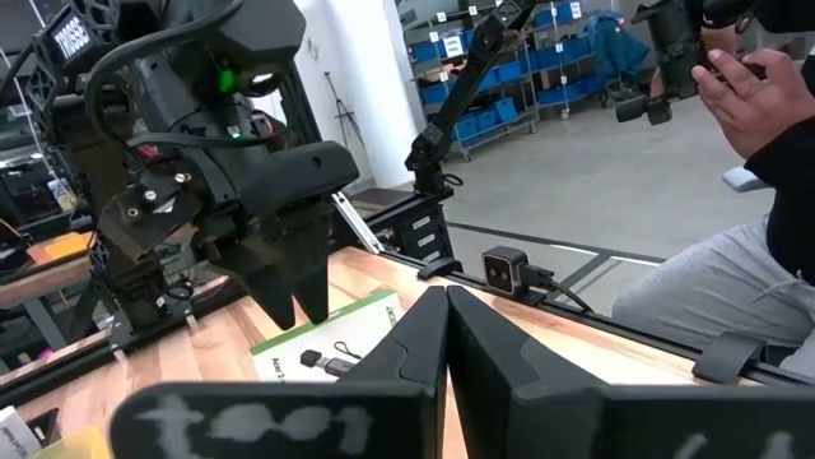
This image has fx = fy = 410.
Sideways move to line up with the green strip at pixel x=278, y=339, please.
11.1 cm to the left
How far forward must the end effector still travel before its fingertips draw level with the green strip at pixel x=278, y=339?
Approximately 16.7 cm
